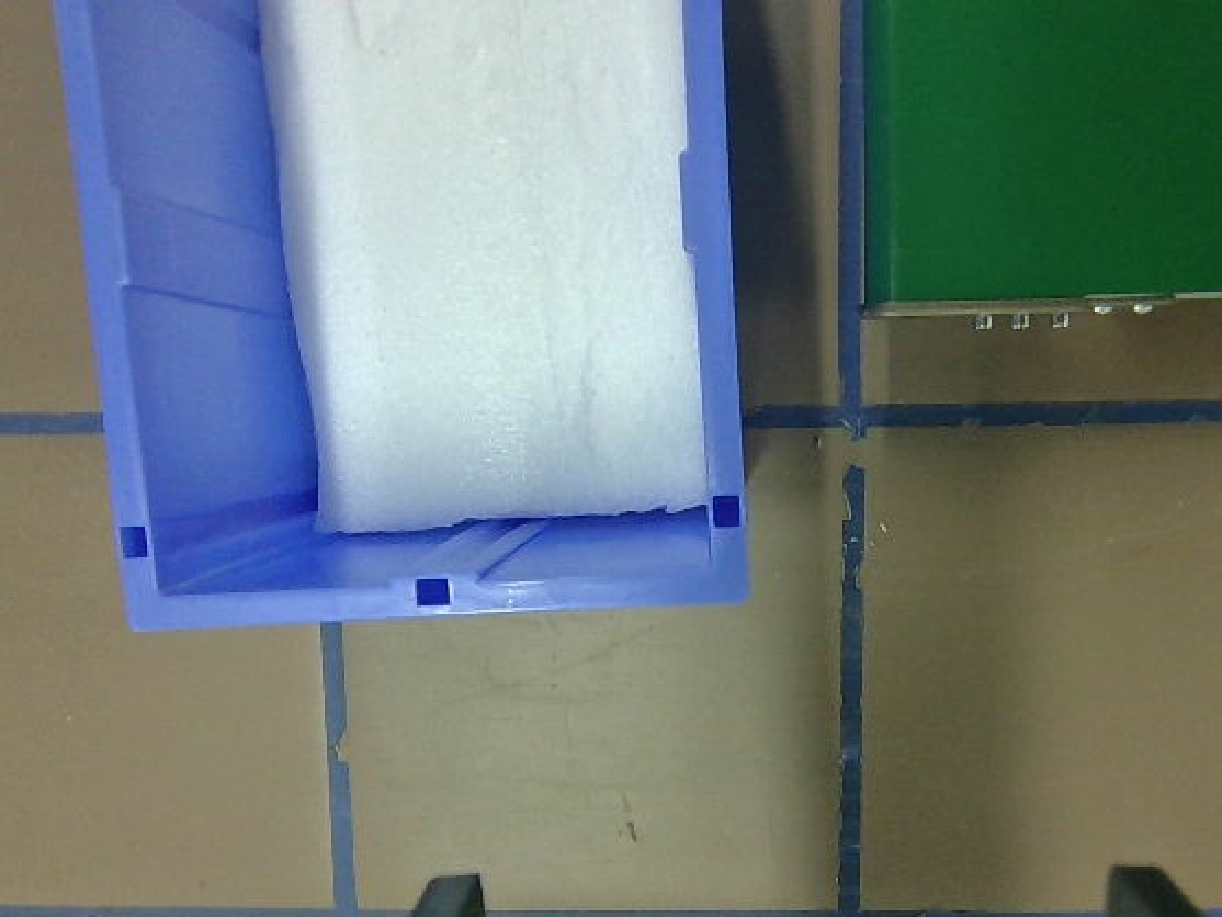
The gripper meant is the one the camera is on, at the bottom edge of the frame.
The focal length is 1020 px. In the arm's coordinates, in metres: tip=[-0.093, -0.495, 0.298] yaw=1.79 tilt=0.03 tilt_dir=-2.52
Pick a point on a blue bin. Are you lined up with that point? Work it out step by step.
Blue bin: at (211, 448)
Spot straight below the gripper: (749, 600)
Gap right in the picture ≈ -0.190 m
Gap up in the picture ≈ 0.073 m
Picture right, in the arm's axes = (cos(yaw), sin(yaw)) = (cos(1.79), sin(1.79)) = (-0.217, 0.976)
Picture up, in the arm's axes = (-sin(yaw), cos(yaw)) = (-0.976, -0.217)
Move = gap right × picture right + gap up × picture up = -0.190 × (-0.217, 0.976) + 0.073 × (-0.976, -0.217) = (-0.030, -0.201) m
New position = tip + move = (-0.093, -0.495) + (-0.030, -0.201) = (-0.123, -0.696) m
Length of the move = √((-0.030)² + (-0.201)²) = 0.203 m
Lined up (within 0.02 m)? 0.203 ≥ 0.02, so no
